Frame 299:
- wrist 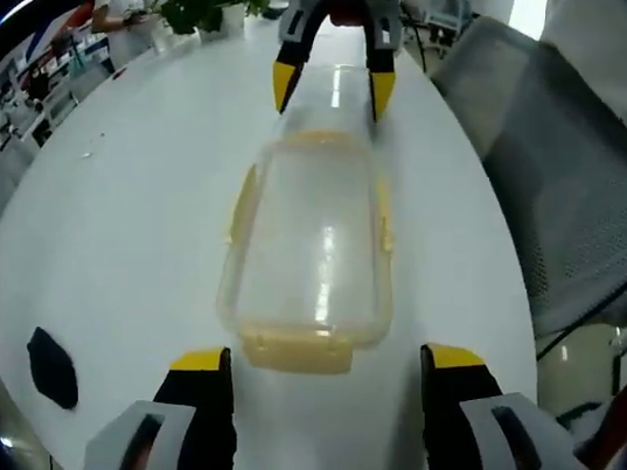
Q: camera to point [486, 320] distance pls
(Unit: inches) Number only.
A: 5.4
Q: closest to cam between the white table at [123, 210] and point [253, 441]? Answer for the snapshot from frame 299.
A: point [253, 441]
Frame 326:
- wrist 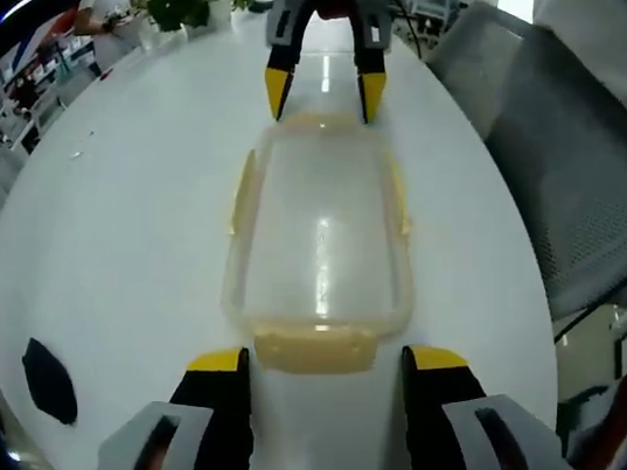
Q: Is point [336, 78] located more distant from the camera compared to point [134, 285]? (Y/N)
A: Y
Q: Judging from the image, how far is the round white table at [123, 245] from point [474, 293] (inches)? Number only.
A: 10.7
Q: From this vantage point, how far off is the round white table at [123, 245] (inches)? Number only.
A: 6.5
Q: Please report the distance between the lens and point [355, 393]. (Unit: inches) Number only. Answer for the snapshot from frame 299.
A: 4.8
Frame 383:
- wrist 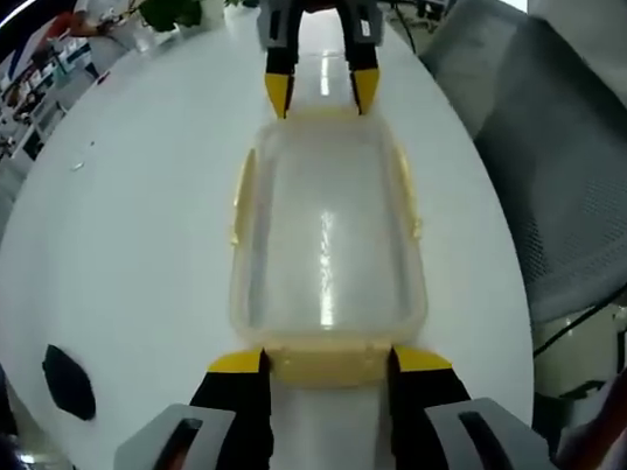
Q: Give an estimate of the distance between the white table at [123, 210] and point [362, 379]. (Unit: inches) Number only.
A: 10.8
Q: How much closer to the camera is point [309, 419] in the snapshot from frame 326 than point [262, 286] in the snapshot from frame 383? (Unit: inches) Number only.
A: 2.4
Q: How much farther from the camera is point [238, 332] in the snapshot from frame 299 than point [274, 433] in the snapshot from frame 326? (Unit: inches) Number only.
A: 1.7
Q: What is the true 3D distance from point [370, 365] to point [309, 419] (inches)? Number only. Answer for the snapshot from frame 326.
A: 1.8
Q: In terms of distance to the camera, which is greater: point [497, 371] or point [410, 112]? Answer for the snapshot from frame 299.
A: point [410, 112]
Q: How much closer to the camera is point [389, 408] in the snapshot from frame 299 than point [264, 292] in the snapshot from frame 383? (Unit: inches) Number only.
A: 1.9
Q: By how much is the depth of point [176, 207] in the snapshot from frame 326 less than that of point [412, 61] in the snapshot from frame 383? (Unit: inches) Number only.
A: 5.0
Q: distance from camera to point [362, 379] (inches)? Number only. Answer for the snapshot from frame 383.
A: 4.2
